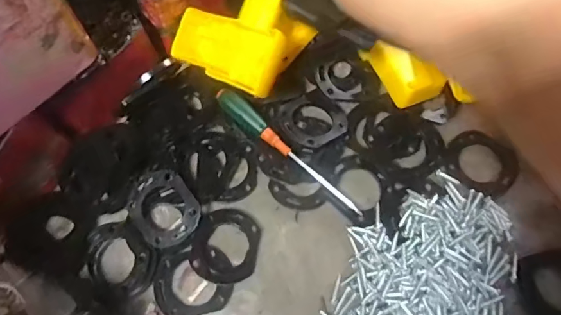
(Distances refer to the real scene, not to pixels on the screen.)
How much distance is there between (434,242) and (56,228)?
0.29 metres

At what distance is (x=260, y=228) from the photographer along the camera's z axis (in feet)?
1.20

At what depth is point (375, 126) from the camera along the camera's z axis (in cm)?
38.5

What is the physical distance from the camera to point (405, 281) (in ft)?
1.09

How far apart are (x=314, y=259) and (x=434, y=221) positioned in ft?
0.32

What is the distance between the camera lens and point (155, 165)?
0.39 meters

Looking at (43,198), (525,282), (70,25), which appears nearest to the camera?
(70,25)

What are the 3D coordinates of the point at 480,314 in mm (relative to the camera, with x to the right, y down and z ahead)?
(144, 112, 327)

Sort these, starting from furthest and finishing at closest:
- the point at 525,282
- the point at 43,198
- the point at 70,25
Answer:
the point at 43,198
the point at 525,282
the point at 70,25

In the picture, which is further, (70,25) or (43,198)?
(43,198)

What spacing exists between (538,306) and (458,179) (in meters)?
0.11

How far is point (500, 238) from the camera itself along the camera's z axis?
1.145 ft

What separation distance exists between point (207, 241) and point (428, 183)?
18.5cm

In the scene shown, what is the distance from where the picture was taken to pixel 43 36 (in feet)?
0.94

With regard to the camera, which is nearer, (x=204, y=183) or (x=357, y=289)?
(x=357, y=289)

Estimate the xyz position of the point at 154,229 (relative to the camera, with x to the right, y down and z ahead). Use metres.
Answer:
(-0.100, 0.057, 0.364)

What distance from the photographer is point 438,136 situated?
0.39 metres

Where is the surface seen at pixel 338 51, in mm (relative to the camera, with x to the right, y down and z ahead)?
(51, -93, 399)

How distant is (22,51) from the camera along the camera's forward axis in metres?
0.28

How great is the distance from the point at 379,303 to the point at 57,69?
0.28 meters

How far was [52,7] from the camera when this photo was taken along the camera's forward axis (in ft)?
0.93

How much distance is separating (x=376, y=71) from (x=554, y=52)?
20.3 cm
